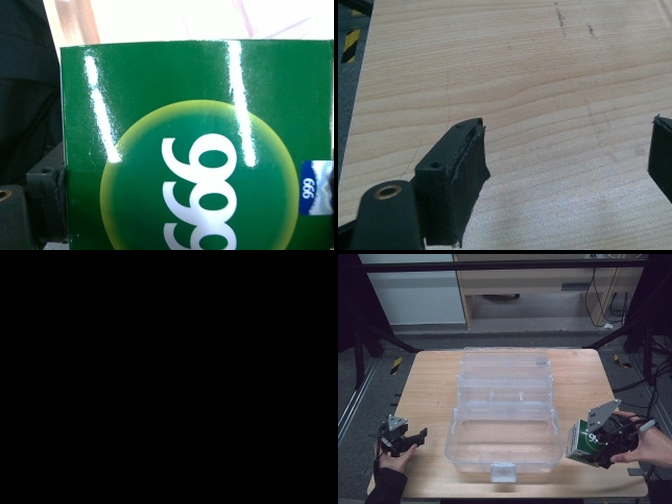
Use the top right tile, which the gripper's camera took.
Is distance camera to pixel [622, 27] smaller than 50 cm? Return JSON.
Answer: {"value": true}
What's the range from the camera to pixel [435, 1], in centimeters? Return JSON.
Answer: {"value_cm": 23.2}
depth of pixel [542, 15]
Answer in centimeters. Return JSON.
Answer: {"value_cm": 20.9}
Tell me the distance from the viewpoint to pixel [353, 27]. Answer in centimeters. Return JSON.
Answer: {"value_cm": 124.4}
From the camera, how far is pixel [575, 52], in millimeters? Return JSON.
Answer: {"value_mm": 186}
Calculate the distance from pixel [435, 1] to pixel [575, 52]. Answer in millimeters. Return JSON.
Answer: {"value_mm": 130}
